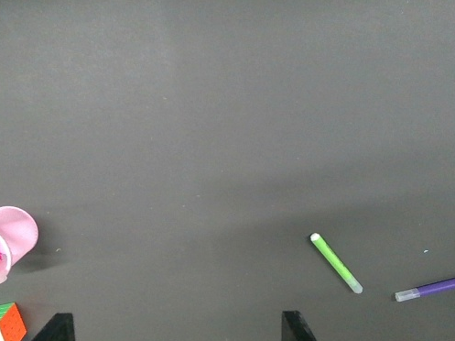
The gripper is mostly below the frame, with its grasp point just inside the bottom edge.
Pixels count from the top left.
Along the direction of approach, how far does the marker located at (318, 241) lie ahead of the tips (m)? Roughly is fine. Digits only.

0.39

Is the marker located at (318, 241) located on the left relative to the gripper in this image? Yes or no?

No.

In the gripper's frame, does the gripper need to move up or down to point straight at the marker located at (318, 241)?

down

